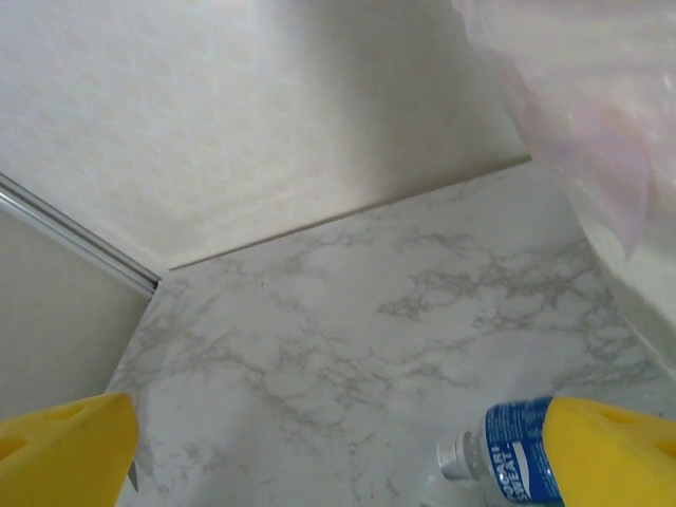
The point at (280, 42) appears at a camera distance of 423 millimeters.
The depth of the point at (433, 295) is 442 millimeters.
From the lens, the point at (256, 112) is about 501 millimeters away.
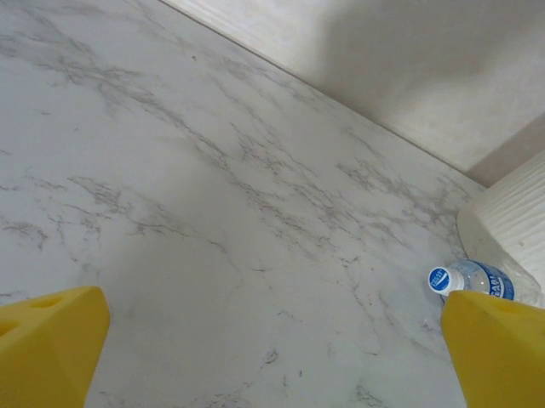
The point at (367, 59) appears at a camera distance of 516 millimeters.
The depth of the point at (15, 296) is 192 millimeters.
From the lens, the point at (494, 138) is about 622 millimeters away.
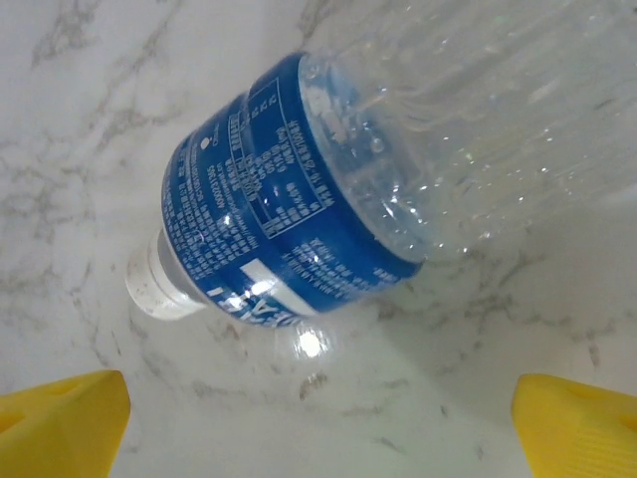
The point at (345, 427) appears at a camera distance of 141 millimeters.
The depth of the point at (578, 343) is 107 millimeters.
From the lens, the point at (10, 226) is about 258 millimeters away.
